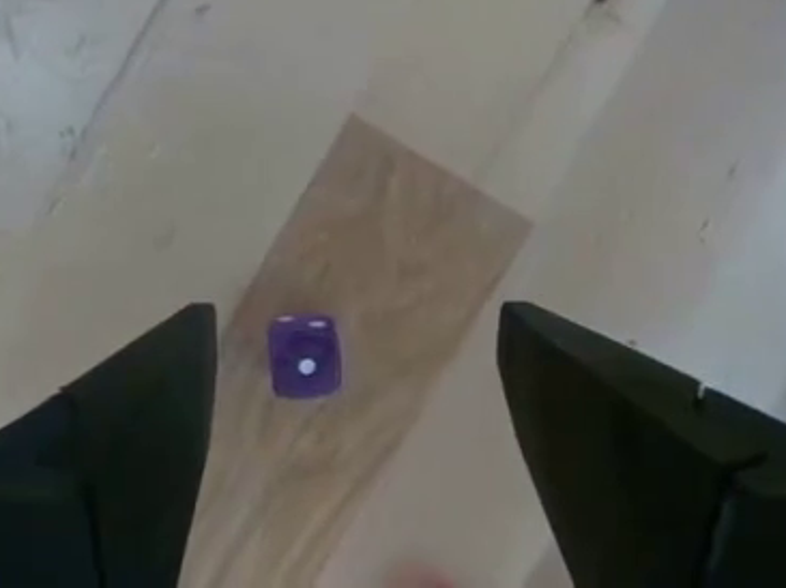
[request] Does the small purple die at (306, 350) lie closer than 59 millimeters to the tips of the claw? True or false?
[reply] true
